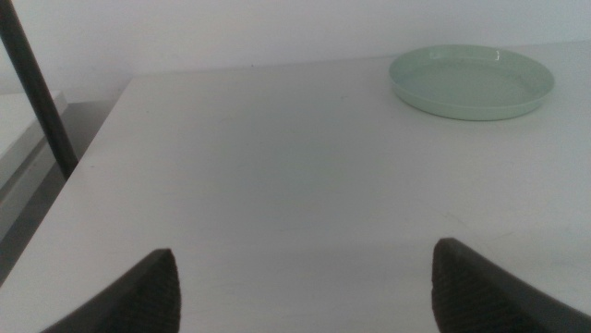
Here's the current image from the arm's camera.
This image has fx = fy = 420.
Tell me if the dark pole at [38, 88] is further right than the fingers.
no
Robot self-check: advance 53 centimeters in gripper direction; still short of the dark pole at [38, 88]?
no
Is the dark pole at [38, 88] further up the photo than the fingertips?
yes
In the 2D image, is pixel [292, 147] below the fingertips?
no
